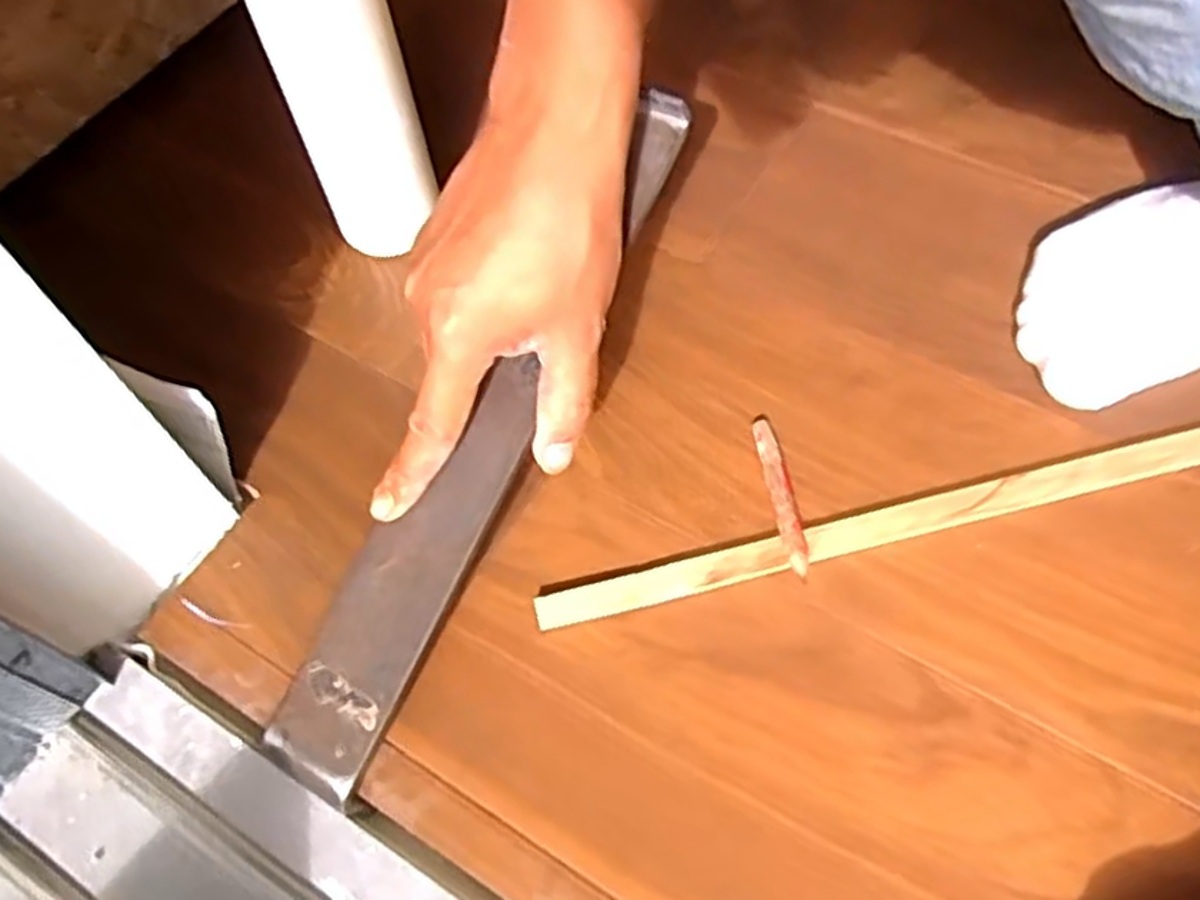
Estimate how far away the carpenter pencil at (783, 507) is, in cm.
45.3
